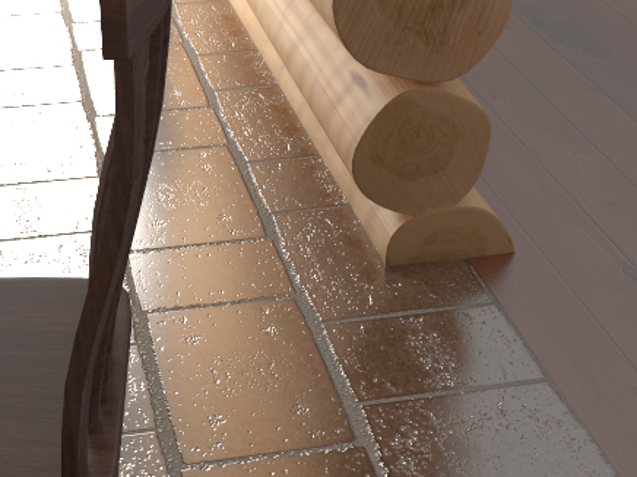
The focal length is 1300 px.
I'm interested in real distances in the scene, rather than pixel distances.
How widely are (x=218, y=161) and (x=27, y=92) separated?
0.78 m

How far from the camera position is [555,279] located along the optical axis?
3.09 m

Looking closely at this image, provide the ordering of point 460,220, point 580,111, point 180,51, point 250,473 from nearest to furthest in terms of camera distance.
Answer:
point 250,473, point 460,220, point 580,111, point 180,51

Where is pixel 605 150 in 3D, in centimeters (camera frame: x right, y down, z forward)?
(81, -25, 371)

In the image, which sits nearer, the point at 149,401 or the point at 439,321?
the point at 149,401

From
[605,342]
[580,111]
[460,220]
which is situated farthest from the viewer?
[580,111]

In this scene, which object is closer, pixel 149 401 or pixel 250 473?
pixel 250 473

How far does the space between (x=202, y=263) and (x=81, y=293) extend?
1.72 m

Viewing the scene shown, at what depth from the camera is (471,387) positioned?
2715 mm

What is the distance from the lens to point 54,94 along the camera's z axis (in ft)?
13.0

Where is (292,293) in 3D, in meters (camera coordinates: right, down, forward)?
(-0.06, 0.13, 3.01)

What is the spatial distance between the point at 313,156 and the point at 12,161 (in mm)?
841

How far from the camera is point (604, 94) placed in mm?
4064

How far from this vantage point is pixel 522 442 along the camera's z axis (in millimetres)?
2563

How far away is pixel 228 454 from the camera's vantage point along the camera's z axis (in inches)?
98.5

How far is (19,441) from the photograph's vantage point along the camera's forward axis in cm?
118

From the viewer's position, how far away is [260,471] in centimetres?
246

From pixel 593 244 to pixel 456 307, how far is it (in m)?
0.47

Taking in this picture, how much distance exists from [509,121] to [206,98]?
3.01ft

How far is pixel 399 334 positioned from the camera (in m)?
2.88

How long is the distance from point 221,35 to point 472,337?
6.35 ft

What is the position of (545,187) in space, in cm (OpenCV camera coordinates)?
(61, -14, 350)

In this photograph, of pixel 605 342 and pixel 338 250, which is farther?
pixel 338 250
